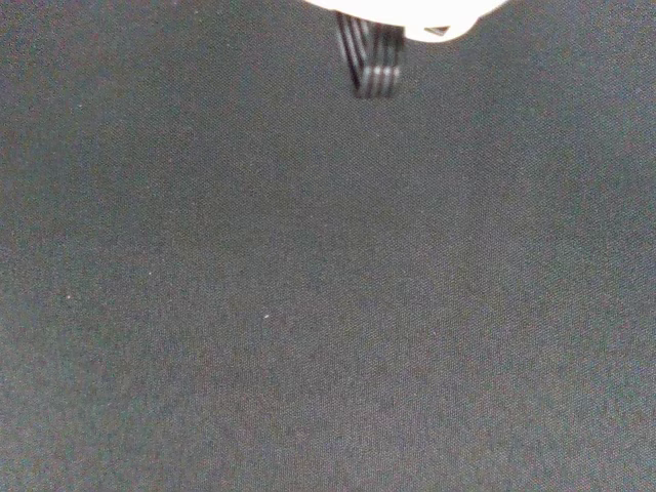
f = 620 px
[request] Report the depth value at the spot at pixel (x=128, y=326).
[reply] 225 mm
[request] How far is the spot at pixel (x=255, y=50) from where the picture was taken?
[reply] 220 mm
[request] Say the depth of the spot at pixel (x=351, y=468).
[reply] 223 mm
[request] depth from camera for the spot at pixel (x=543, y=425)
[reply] 220 mm
